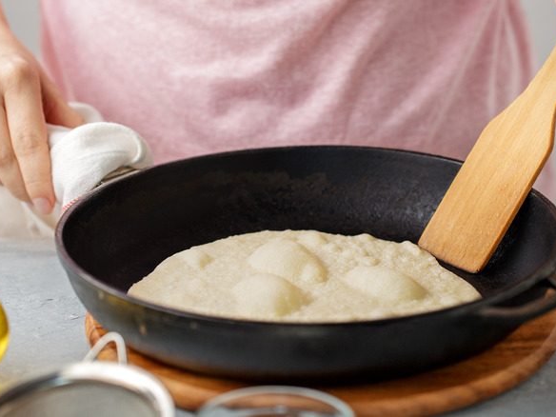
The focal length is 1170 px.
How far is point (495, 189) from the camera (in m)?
0.736
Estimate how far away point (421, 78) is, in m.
0.952
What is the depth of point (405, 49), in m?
0.940
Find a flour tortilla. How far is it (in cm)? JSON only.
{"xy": [305, 279], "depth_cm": 69.4}
